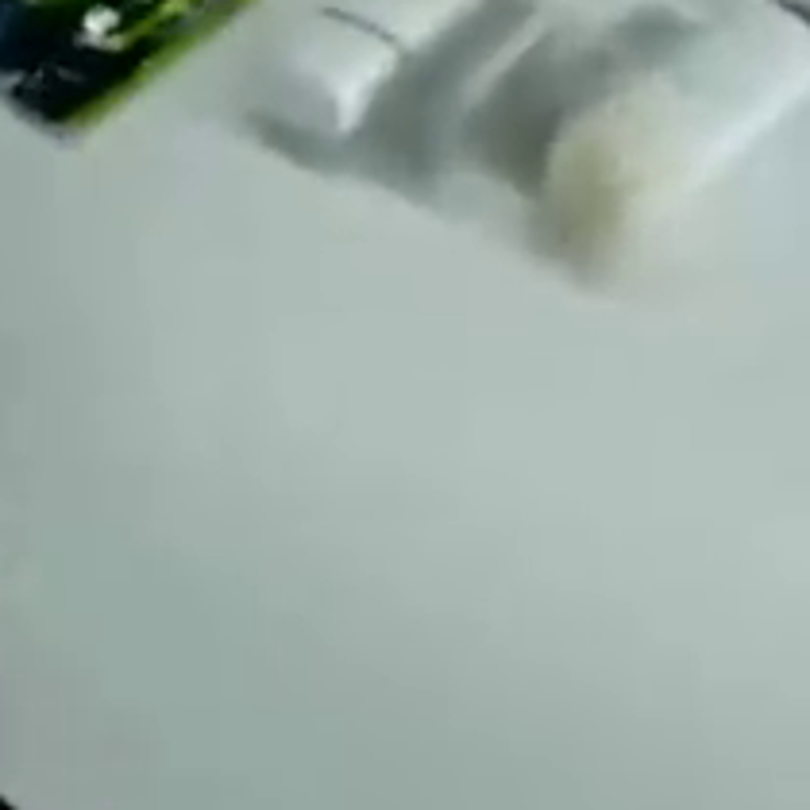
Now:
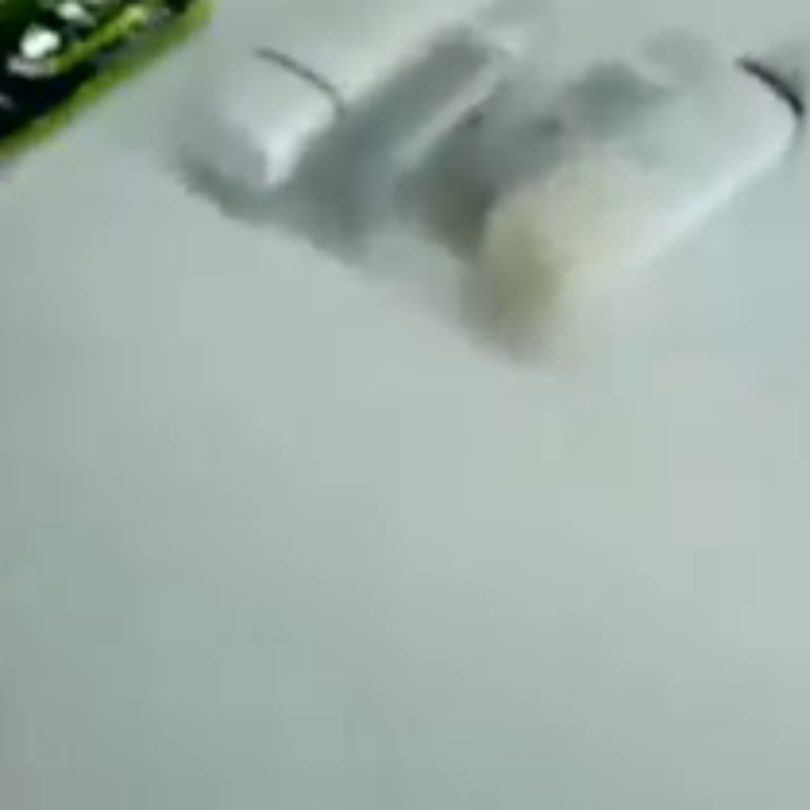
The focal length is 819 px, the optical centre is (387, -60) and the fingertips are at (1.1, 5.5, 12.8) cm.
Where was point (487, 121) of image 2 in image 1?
[541, 59]
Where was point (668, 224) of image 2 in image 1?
[714, 149]
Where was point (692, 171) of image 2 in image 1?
[732, 98]
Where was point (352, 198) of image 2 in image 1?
[422, 138]
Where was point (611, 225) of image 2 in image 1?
[663, 150]
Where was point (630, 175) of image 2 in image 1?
[675, 103]
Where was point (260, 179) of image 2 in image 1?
[332, 126]
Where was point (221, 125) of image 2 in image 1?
[291, 78]
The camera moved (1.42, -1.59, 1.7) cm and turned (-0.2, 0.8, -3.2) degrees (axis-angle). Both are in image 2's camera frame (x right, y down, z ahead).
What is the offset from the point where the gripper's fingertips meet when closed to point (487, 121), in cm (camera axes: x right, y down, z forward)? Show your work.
In image 1: (541, 59)
Lens distortion: small
Corrected for the turn = (541, 59) rotated by (0.2, -0.8, 3.2) degrees = (522, 64)
Parallax in y = 64 - 121 = -57 px
Pixels from centre = 64 - (-60) = 124 px
Depth = (focal length × move down - pixels from centre × move ahead) / parallax = (819 × (-1.59) - 124 × 1.7) / (-57) = (-1302.21 - 210.8) / (-57) = -1513.01 / (-57) = 26.5 cm
Right of the camera ≈ 3.3 cm
Down from the camera ≈ 6.0 cm
From the fingertips = (right, down, depth) - fingertips = (3.3, 6.0, 26.5) - (1.1, 5.5, 12.8) = (2.2, 0.5, 13.7) cm
Would closing now pinch that exact spot? no
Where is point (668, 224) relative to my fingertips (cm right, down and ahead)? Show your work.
In image 1: (714, 149)
Lens distortion: too large to triangulate
Estimated depth ≈ 23.0 cm
Right of the camera ≈ 8.6 cm
Down from the camera ≈ 8.7 cm
From the fingertips = (right, down, depth) - fingertips = (8.6, 8.7, 23.0) - (1.1, 5.5, 12.8) = (7.5, 3.2, 10.2) cm
Would closing now pinch that exact spot? no
